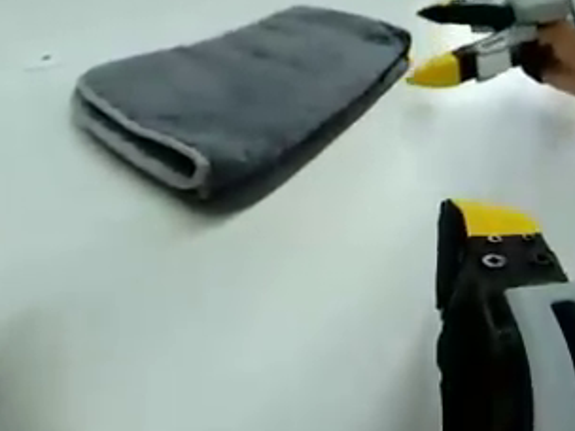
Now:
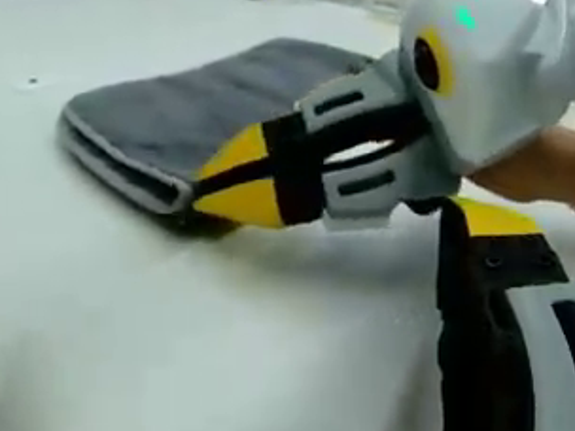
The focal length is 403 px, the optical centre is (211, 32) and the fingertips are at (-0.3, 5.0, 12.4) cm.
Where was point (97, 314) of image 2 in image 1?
[110, 292]
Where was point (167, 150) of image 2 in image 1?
[184, 119]
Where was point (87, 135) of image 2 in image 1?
[102, 108]
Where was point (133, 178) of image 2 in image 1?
[150, 150]
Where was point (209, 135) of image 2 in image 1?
[228, 103]
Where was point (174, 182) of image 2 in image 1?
[193, 154]
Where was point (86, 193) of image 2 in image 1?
[100, 168]
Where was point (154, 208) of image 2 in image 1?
[172, 183]
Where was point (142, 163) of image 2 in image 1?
[159, 133]
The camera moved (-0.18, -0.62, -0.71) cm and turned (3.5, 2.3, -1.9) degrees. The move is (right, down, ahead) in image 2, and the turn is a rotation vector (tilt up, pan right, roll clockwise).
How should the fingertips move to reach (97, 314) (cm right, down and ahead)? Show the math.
Same point in image 1: (110, 292)
Lens distortion: too large to triangulate
Estimated depth ≈ 13.5 cm
Right of the camera ≈ -4.8 cm
Down from the camera ≈ 12.0 cm
Offset = (right, down, depth) - fingertips = (-4.8, 12.0, 13.5) - (-0.3, 5.0, 12.4) = (-4.5, 7.0, 1.1) cm
Would the fingertips close on that exact spot? no
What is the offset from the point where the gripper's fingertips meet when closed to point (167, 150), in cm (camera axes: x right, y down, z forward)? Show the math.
Same point in image 1: (184, 119)
Lens distortion: small
Corrected for the turn = (184, 119) rotated by (-3.5, -2.3, 1.9) degrees = (164, 144)
Disparity in y = 144 - 150 = -6 px, too small to triangulate
Estimated depth ≈ 23.2 cm
Right of the camera ≈ -2.6 cm
Down from the camera ≈ 7.1 cm
Offset = (right, down, depth) - fingertips = (-2.6, 7.1, 23.2) - (-0.3, 5.0, 12.4) = (-2.3, 2.1, 10.8) cm
Would the fingertips close on that exact spot? no
